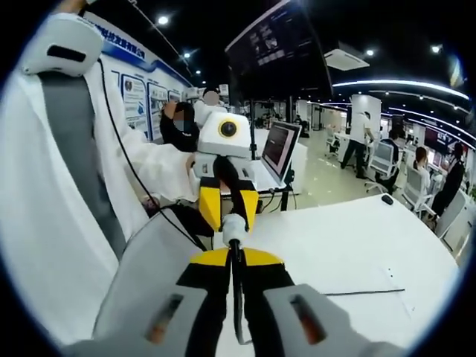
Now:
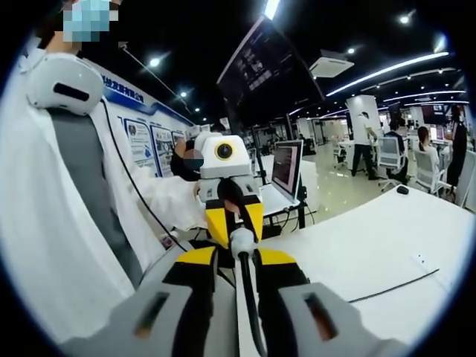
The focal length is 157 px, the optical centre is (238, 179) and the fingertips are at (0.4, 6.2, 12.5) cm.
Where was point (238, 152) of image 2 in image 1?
[242, 133]
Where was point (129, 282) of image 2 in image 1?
[113, 256]
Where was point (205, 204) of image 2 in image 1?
[200, 180]
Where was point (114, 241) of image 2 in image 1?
[100, 212]
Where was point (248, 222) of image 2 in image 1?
[242, 209]
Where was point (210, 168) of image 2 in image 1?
[209, 143]
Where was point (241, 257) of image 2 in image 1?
[232, 244]
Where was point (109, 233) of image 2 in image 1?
[95, 204]
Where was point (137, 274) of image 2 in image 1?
[121, 244]
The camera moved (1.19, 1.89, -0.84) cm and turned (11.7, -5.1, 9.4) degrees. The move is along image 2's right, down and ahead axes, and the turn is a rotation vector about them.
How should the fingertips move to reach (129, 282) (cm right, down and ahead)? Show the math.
Same point in image 1: (113, 256)
Lens distortion: too large to triangulate
Depth ≈ 16.1 cm
Right of the camera ≈ -17.3 cm
Down from the camera ≈ 16.5 cm
Offset = (right, down, depth) - fingertips = (-17.3, 16.5, 16.1) - (0.4, 6.2, 12.5) = (-17.7, 10.3, 3.6) cm
Is that point where the fingertips would close? no
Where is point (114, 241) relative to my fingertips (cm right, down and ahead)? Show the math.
Same point in image 1: (100, 212)
Lens distortion: too large to triangulate
Depth ≈ 17.9 cm
Right of the camera ≈ -19.8 cm
Down from the camera ≈ 10.0 cm
Offset = (right, down, depth) - fingertips = (-19.8, 10.0, 17.9) - (0.4, 6.2, 12.5) = (-20.2, 3.8, 5.4) cm
Is that point where the fingertips would close? no
